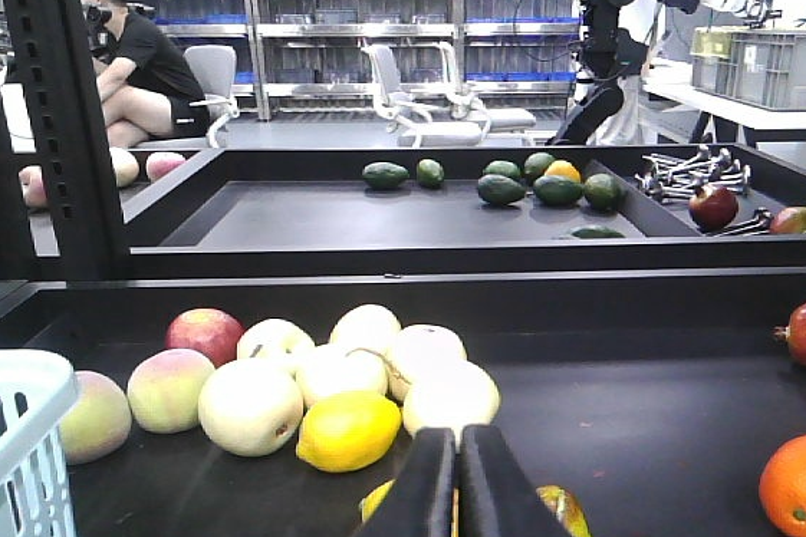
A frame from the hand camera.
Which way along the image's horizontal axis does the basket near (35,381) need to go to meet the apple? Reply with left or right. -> Right.
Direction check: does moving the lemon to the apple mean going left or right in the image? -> Left.
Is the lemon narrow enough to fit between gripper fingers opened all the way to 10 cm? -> Yep.
